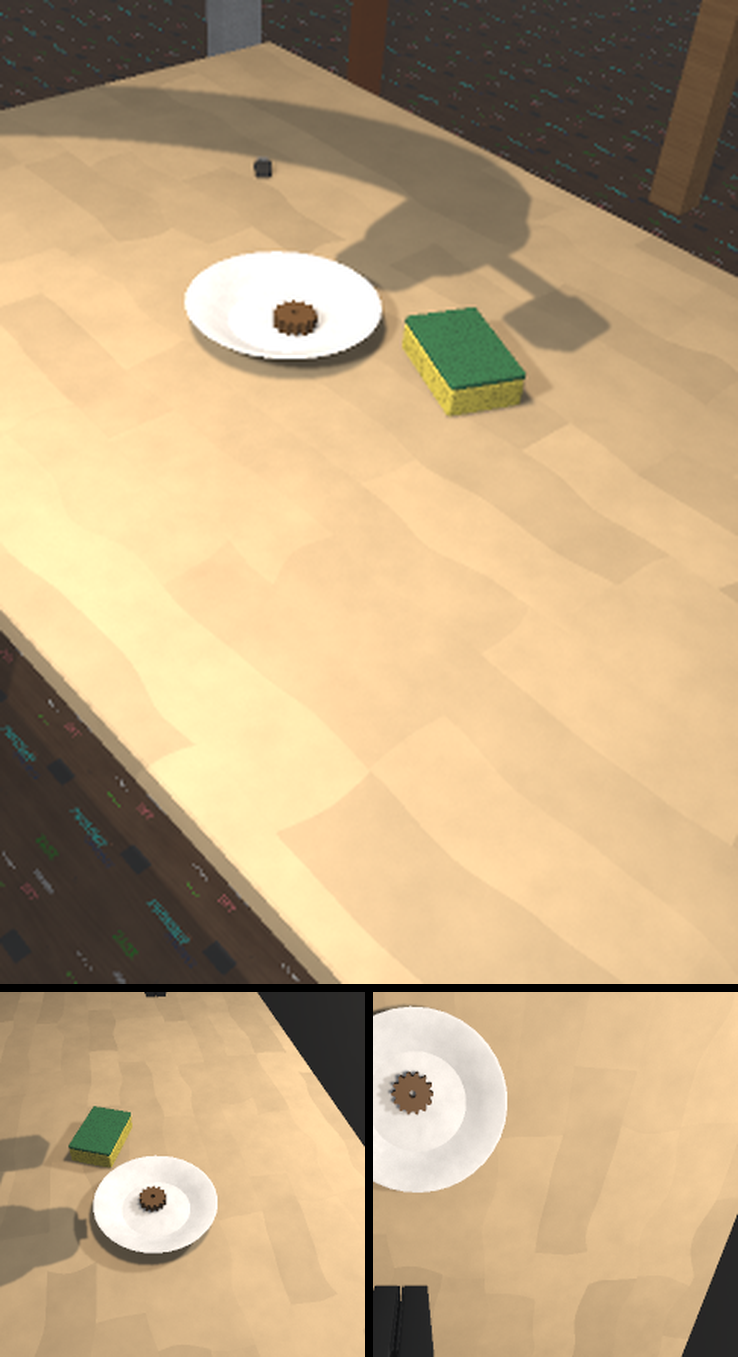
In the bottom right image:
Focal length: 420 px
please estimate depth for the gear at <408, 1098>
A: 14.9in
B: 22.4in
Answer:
A
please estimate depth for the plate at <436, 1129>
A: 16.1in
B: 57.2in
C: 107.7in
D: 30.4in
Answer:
A
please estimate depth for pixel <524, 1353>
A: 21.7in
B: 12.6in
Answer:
A
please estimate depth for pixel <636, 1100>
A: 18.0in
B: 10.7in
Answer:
A
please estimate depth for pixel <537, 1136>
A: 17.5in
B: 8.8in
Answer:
A
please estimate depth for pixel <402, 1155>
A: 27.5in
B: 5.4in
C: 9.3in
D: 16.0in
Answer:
D
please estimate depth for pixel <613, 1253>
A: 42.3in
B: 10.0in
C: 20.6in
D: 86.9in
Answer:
C
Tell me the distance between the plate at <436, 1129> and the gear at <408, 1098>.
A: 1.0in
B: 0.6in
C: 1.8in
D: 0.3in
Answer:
C
